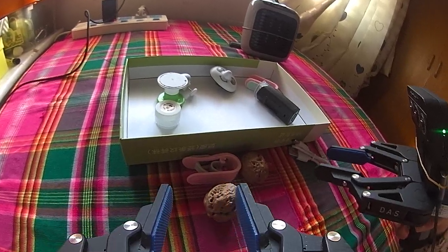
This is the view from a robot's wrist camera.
1. Which should a helper touch first if told to work through the objects from left to right in this photo, the power strip at column 120, row 25 or the walnut at column 220, row 205?
the power strip
2. Does a tool sliding straight from the small heater at column 271, row 29 to the power strip at column 120, row 25 move toward the image's left edge?
yes
